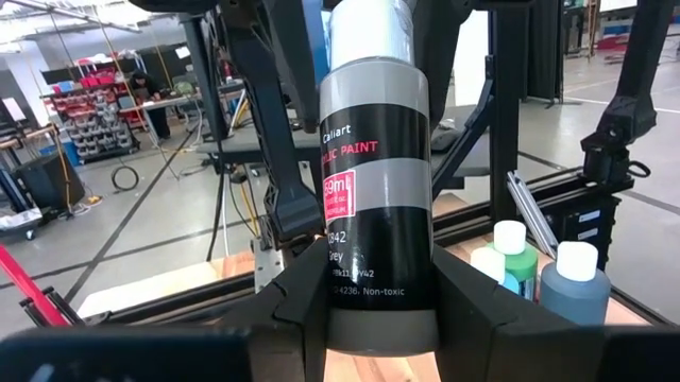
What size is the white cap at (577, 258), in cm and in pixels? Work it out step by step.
True span ≈ 3.1 cm
Edges: (577, 242), (577, 280)
Apparent span = 280 − 242 = 38 px
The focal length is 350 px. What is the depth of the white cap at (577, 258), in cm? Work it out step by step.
Depth = focal length × true span ÷ apparent span = 350 × 3.1 ÷ 38 = 28.6 cm
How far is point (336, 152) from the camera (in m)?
0.092
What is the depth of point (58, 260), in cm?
266.7
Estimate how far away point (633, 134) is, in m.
0.611
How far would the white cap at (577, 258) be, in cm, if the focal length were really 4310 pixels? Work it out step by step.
Depth = focal length × true span ÷ apparent span = 4310 × 3.1 ÷ 38 = 351.6 cm
